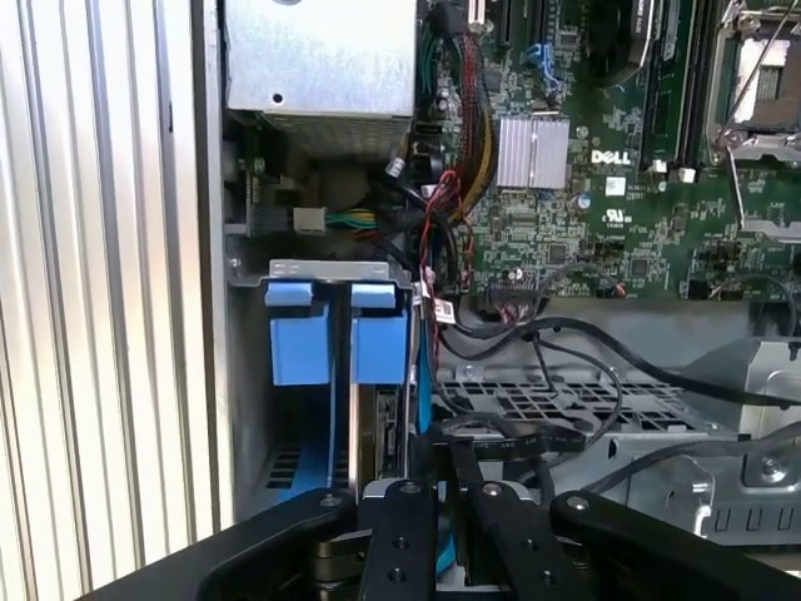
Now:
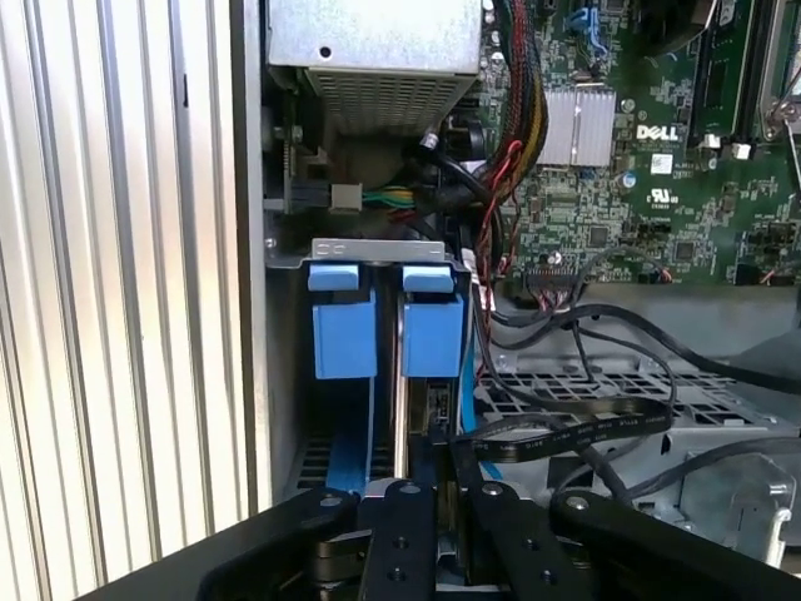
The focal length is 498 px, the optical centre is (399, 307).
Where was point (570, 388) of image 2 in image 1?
[530, 397]
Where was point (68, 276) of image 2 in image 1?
[58, 290]
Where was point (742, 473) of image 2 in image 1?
[675, 474]
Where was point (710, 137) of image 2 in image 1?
[657, 162]
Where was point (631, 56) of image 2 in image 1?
[586, 87]
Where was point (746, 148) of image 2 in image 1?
[691, 172]
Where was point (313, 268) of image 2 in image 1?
[271, 286]
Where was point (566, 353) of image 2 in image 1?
[530, 363]
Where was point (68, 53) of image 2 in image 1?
[61, 84]
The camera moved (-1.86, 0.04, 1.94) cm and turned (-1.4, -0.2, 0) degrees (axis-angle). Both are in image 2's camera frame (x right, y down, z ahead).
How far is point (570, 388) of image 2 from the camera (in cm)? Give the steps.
Same point in image 1: (530, 397)
Lens distortion: small
Corrected for the turn = (530, 397) rotated by (1.4, 0.2, 0) degrees = (531, 385)
Disparity in x = 531 - 570 = -39 px
Pixels from centre = 531 - 399 = 132 px
Depth = (focal length * move right - pixels from centre * move ahead) / disparity = (498 * (-1.86) - 132 * 1.94) / (-39) = (-926.28 - 256.08) / (-39) = -1182.36 / (-39) = 30.3 cm
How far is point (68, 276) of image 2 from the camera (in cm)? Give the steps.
Same point in image 1: (58, 290)
Lens distortion: small
Corrected for the turn = (58, 290) rotated by (1.4, 0.2, 0) degrees = (60, 278)
Disparity in x = 60 - 68 = -8 px, too small to triangulate
Depth ~ 30.8 cm
